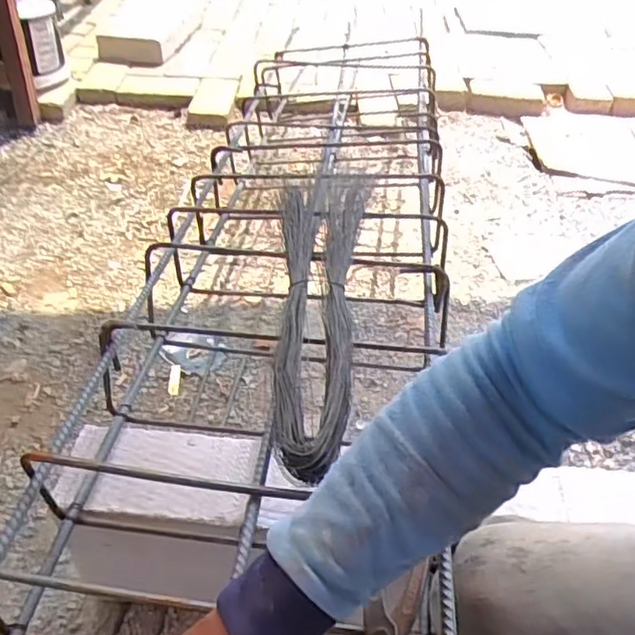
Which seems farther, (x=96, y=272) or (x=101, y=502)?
(x=96, y=272)

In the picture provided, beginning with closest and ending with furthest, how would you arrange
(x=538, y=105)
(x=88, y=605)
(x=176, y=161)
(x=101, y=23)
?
(x=88, y=605), (x=176, y=161), (x=538, y=105), (x=101, y=23)

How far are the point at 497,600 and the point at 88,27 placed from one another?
232.1 centimetres

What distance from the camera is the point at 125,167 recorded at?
148.7cm

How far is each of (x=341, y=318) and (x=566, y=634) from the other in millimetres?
314

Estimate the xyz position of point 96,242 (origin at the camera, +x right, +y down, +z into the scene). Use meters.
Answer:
(-0.452, -0.153, 1.263)

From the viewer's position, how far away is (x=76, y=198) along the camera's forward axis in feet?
4.516

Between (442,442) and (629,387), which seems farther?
(442,442)

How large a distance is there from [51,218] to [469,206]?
0.914 m

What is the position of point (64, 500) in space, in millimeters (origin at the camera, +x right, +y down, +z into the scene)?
(-240, 174, 587)

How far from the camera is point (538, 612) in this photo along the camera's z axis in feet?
1.496

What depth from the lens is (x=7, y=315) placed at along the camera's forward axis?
3.585 feet

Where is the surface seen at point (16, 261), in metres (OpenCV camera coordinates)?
(-0.587, -0.110, 1.204)

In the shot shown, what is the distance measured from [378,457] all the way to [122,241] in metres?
1.053

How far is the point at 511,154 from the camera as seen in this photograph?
1.599m

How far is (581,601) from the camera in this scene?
44.8cm

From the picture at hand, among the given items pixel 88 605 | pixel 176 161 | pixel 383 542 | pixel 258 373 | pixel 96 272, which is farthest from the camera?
pixel 176 161

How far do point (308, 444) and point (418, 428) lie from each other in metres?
0.153

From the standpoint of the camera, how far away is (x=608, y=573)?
17.84 inches

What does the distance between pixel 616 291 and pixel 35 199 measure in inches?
53.25

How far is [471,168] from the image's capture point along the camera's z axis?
1.524m

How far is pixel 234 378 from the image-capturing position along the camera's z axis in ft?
3.250

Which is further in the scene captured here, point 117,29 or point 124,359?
point 117,29
